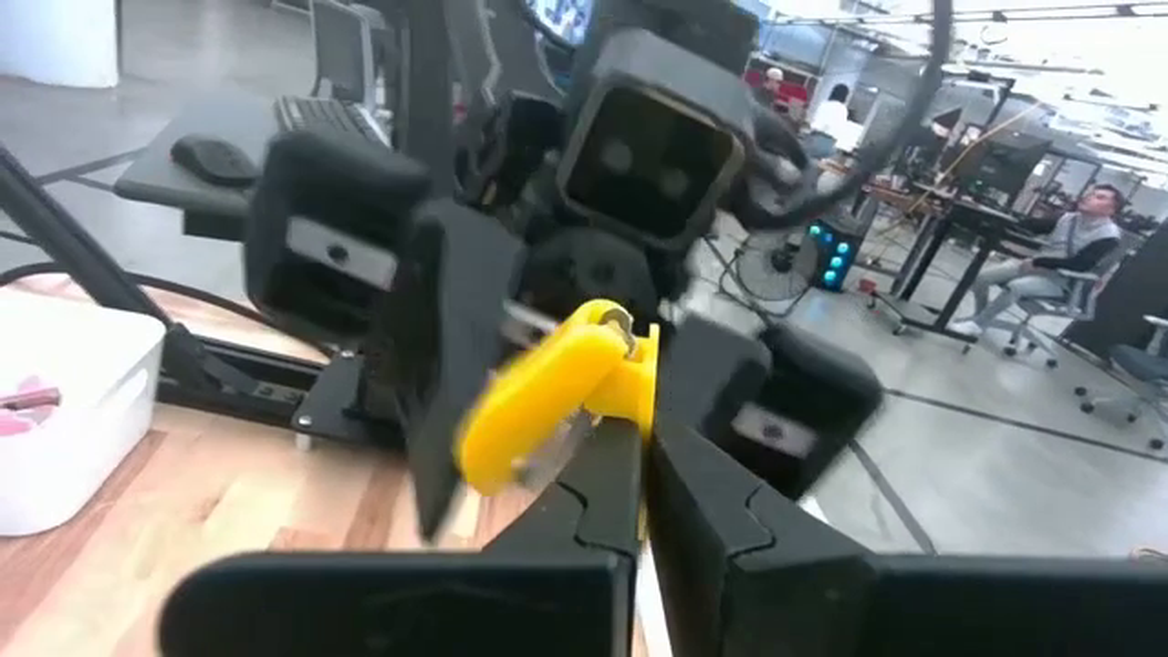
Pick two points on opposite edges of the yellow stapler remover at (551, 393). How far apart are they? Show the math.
Real size ≈ 3.6 cm
Edge pixels: (459, 427), (657, 356)
Size in the image = √((657 − 459)² + (427 − 356)²) = 210 px
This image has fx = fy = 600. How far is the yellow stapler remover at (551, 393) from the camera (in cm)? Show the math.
Distance = focal length × real size / size in the image = 600 × 3.6 / 210 = 10.3 cm
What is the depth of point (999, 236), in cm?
402.7
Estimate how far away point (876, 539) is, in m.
2.09
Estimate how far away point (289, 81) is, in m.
4.01
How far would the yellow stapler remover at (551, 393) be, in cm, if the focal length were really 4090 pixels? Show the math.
Distance = focal length × real size / size in the image = 4090 × 3.6 / 210 = 70.1 cm
